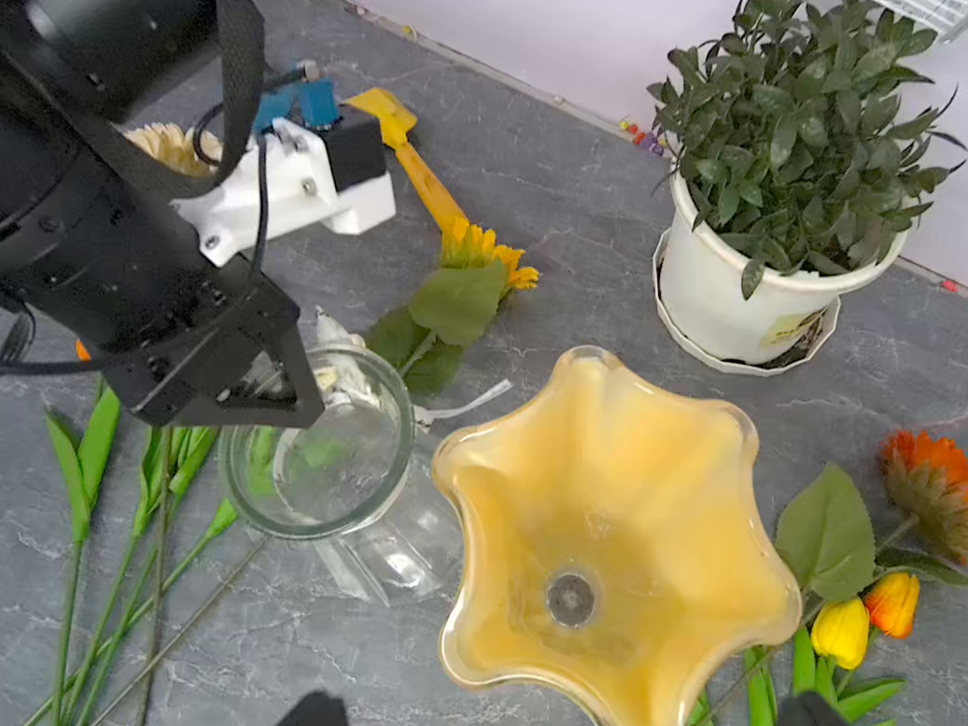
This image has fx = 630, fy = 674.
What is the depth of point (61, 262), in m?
0.19
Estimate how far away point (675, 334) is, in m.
0.54
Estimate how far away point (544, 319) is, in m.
0.55
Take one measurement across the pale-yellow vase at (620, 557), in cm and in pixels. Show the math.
Real size: about 14.9 cm
Edges: (434, 462), (783, 640)
Size in pixels = sqrt((783 - 434)^2 + (640 - 462)^2) = 392 px
